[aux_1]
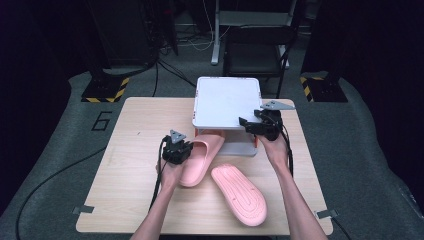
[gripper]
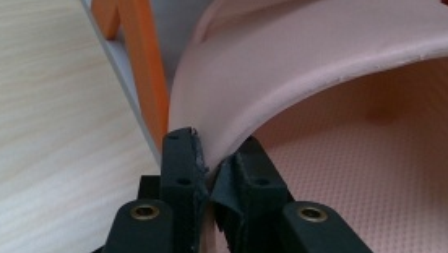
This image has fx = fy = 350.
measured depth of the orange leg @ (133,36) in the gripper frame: 161 mm
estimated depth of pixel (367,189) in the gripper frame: 181 mm
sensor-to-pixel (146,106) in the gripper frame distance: 173 mm
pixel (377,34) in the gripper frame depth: 102 mm
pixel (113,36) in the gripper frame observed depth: 225 mm
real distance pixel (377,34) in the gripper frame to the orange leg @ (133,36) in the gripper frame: 103 mm
